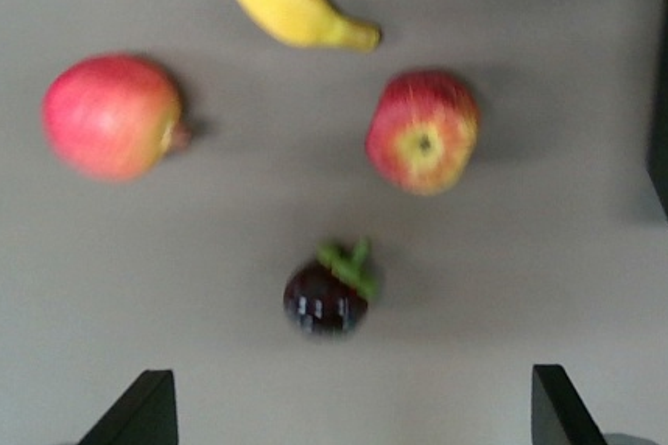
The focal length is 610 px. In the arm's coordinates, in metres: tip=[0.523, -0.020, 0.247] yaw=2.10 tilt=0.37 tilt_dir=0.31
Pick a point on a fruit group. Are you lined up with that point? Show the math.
Fruit group: pixel (427, 115)
Spot straight below the gripper: (406, 109)
Gap right in the picture ~ 0.012 m
Gap up in the picture ~ -0.003 m
Picture right, in the arm's axes = (cos(yaw), sin(yaw)) = (cos(2.10), sin(2.10)) = (-0.505, 0.863)
Picture up, in the arm's axes = (-sin(yaw), cos(yaw)) = (-0.863, -0.505)
Move = gap right * picture right + gap up * picture up = 0.012 * (-0.505, 0.863) + (-0.003) * (-0.863, -0.505) = (-0.003, 0.012) m
Goal = tip + move = (0.523, -0.020) + (-0.003, 0.012) = (0.520, -0.008) m
Distance to move = sqrt((-0.003)**2 + 0.012**2) = 0.012 m
Lined up (within 0.02 m)? 0.012 < 0.02, so yes
